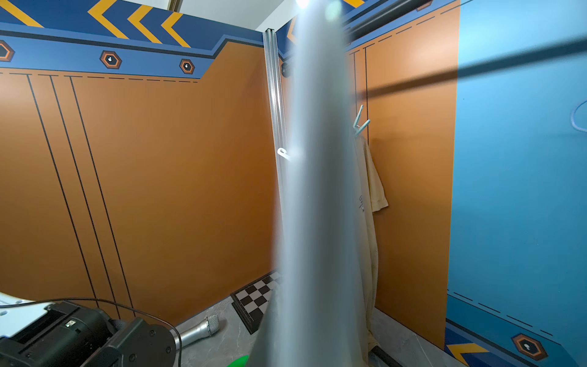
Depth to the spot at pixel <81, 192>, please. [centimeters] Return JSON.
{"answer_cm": 55.9}
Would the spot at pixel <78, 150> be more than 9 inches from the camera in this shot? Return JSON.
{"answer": true}
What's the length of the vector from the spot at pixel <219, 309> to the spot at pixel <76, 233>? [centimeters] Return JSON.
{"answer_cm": 47.8}
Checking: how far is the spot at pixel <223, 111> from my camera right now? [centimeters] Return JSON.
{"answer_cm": 76.2}
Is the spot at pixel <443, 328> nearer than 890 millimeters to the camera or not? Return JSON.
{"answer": true}
